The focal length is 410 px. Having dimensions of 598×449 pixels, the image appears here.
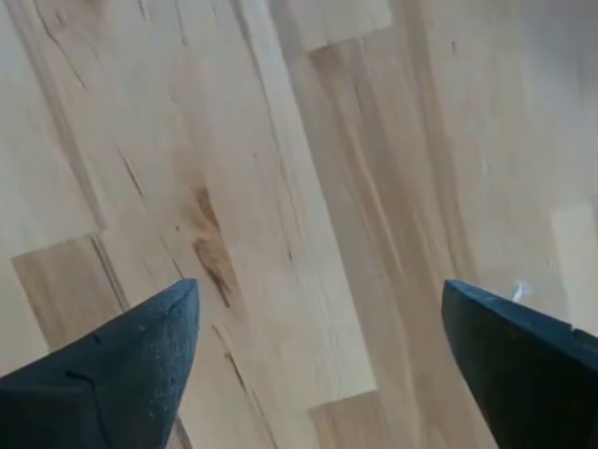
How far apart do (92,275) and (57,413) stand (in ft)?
0.428

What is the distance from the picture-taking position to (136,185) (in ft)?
0.532

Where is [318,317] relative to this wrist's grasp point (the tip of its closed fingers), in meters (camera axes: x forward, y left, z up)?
(0.063, -0.001, -0.021)

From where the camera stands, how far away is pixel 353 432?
18.2 centimetres

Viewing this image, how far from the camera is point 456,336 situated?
0.100 meters

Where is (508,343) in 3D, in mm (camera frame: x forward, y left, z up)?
(80, -41, -23)

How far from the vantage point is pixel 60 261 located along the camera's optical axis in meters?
0.166

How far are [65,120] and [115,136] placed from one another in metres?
0.021

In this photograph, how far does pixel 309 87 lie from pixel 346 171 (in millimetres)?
36

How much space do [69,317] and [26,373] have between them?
0.414 ft

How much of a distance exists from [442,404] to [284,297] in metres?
0.086

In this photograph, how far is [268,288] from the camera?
0.170 metres

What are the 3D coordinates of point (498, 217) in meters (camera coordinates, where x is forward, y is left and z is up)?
(0.168, -0.082, 0.003)

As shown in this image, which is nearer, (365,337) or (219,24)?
(219,24)

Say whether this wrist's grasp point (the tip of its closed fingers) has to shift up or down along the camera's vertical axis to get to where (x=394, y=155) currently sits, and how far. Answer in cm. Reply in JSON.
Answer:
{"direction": "up", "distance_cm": 4.7}

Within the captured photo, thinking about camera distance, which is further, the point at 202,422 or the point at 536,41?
the point at 202,422

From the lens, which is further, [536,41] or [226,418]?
[226,418]

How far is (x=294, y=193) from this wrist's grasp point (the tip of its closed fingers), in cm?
6.4

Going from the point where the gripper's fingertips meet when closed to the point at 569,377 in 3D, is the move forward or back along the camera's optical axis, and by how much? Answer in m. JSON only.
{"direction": "back", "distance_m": 0.043}

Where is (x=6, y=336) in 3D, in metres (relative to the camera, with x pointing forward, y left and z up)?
(0.171, 0.127, -0.049)

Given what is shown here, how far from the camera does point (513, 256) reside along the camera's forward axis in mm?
170

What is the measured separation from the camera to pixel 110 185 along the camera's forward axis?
16.2 centimetres

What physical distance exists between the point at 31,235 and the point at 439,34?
0.599 ft

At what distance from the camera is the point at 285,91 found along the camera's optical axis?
0.518 feet

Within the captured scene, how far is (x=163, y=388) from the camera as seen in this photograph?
0.268 ft
